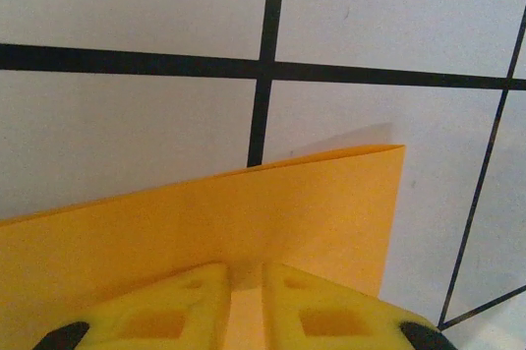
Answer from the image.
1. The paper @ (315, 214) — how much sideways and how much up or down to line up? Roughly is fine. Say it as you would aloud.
Two centimetres right, one centimetre up
